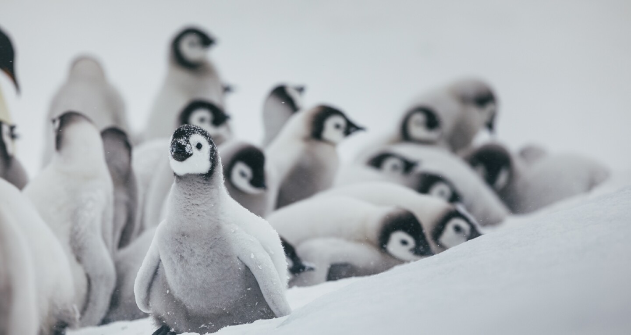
Tell me how far into the scene the penguin chick standing upright near x=81, y=210 sits, measured from the camera. No need to be exact. Answer: 188 cm.
Would you say the surface at x=193, y=205 or the surface at x=93, y=180 is farther from the camera? Answer: The surface at x=93, y=180 is the more distant one.
The surface at x=327, y=220 is how far from the camera? No need to be exact. Answer: 215 cm or so.
Estimate the distance from the camera to the surface at x=186, y=158. No need to be exact. Answer: Looks like 149 cm.
